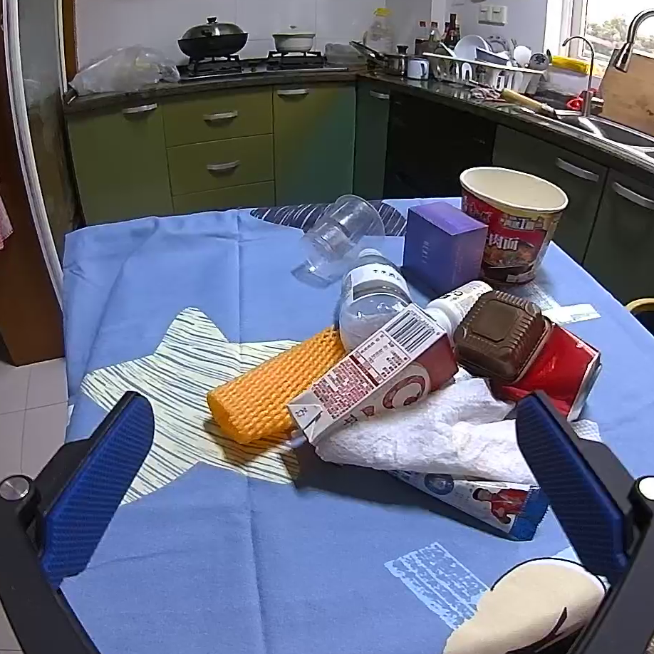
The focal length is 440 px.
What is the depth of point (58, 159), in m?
1.35
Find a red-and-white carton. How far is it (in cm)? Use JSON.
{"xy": [373, 373], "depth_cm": 28.7}
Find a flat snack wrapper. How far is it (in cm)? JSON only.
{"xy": [487, 501], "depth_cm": 24.1}
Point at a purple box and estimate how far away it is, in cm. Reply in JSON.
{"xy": [442, 243], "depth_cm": 45.5}
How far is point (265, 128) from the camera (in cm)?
179.3
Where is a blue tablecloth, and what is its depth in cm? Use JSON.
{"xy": [267, 556], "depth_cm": 23.1}
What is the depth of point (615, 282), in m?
0.92
